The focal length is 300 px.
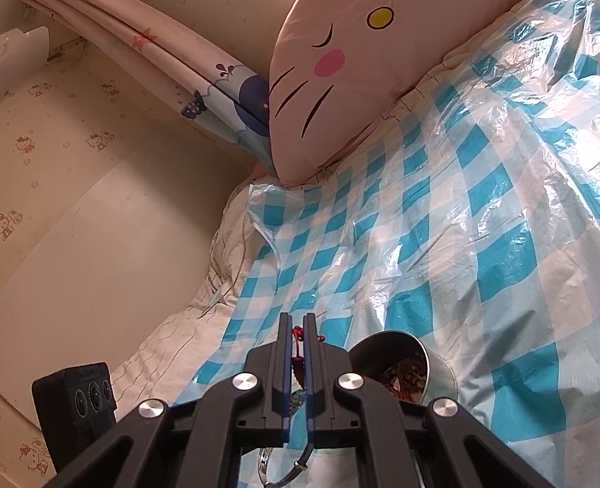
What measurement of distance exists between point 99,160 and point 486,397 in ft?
4.200

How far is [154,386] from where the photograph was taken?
48.2 centimetres

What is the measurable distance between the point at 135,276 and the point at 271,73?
2.547ft

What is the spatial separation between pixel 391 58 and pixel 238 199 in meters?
0.637

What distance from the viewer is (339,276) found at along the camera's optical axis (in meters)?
0.456

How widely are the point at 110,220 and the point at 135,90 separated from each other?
2.338 ft

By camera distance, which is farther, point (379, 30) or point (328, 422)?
point (379, 30)

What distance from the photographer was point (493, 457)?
0.144 feet

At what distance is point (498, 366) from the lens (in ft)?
0.511

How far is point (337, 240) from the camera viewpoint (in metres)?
0.580

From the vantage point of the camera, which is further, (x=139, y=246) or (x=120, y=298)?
(x=139, y=246)

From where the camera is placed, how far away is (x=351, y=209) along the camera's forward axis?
24.18 inches

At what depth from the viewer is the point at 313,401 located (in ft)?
0.240

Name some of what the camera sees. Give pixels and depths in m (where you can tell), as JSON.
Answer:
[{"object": "red cord", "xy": [297, 348]}, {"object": "tin", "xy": [398, 361], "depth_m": 0.233}, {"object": "bangle", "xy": [281, 474]}]

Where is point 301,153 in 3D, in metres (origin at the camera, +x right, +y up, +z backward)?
(0.004, 0.268, -0.861)

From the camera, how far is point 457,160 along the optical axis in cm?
36.1

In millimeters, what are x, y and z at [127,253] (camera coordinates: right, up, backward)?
(-572, -29, -880)

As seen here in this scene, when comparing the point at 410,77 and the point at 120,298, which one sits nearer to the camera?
the point at 410,77
